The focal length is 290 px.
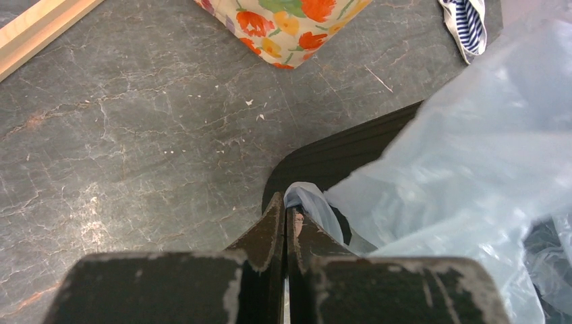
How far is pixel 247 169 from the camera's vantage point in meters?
0.385

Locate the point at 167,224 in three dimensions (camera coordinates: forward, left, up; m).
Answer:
(0.342, 0.145, -0.073)

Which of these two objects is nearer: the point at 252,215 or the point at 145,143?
the point at 145,143

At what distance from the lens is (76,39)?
0.313 m

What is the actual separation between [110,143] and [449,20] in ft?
1.973

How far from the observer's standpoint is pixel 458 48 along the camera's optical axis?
1.867 ft

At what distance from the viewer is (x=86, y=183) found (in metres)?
0.311

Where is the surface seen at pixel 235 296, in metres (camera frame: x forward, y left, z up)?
(0.031, 0.006, -0.014)

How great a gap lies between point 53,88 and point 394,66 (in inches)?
18.81

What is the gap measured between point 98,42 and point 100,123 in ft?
0.298

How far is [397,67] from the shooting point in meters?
0.501

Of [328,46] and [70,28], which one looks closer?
[70,28]

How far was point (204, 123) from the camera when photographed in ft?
1.198

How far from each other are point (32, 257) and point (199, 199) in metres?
0.170

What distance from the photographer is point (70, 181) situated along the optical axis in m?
0.306

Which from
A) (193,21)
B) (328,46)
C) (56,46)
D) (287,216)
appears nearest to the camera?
(287,216)

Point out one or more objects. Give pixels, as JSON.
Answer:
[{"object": "trash bag", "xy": [306, 199]}]

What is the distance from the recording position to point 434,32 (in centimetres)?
54.5
